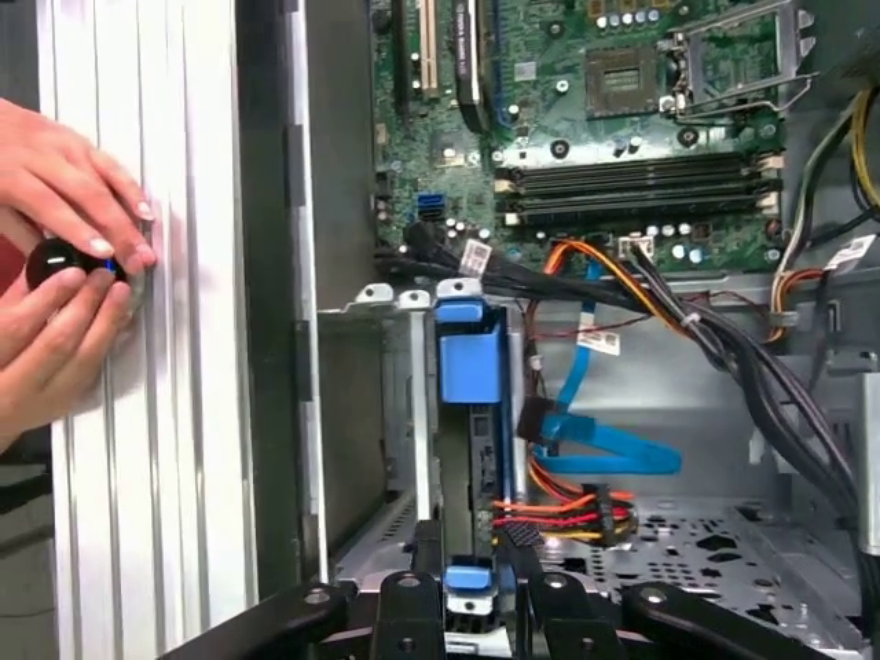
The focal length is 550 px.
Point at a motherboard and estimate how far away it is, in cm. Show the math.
Pixel: (615, 124)
Edge pixels: (376, 136), (784, 136)
Apparent span = 784 − 376 = 408 px
Actual span ≈ 24.8 cm
Depth = focal length × actual span / apparent span = 550 × 24.8 / 408 = 33.4 cm
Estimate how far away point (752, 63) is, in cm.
31.6
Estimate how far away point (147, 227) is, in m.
0.425
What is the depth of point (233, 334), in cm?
41.3
